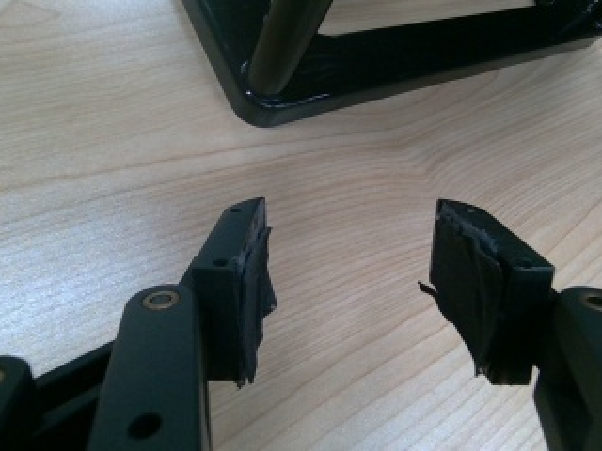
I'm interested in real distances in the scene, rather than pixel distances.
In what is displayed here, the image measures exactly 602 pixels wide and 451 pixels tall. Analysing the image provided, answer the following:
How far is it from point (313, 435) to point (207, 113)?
0.12m

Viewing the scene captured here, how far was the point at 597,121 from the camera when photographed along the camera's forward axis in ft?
0.81

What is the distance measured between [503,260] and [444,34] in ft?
0.56

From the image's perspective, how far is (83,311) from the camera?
121 millimetres

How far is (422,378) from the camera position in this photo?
0.15 m

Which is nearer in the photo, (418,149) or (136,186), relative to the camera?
(136,186)

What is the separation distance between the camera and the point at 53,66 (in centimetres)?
14.1

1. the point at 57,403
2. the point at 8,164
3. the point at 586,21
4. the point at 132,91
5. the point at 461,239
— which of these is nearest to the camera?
the point at 57,403

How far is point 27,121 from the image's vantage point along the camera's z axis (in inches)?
5.22

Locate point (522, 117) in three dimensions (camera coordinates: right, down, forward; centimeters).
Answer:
(12.2, -6.0, 22.2)

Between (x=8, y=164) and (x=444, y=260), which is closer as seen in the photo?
(x=444, y=260)

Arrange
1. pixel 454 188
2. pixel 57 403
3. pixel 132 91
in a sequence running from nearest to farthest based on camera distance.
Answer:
pixel 57 403
pixel 132 91
pixel 454 188

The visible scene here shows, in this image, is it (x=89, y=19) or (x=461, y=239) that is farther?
(x=89, y=19)

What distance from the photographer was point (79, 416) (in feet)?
0.20

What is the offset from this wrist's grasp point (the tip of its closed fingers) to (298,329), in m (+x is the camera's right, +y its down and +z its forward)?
(-0.013, 0.034, 0.030)

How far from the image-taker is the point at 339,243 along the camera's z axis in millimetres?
158

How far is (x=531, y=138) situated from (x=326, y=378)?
0.17 meters

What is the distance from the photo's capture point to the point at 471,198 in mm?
189

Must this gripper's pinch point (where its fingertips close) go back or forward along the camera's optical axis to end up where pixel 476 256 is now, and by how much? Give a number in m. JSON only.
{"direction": "back", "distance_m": 0.030}

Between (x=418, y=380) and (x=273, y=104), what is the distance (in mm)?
116

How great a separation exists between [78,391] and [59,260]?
2.74 inches

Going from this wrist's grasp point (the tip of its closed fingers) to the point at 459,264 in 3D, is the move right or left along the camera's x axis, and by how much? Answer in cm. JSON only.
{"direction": "right", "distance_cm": 2.2}

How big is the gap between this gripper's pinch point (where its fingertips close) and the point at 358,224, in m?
0.05

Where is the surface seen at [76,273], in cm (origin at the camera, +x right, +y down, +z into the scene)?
(-6.7, 1.4, 12.4)

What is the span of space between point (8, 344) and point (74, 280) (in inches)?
0.89

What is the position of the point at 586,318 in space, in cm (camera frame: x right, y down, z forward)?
(4.4, 1.4, 6.2)

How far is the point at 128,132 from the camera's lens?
0.14m
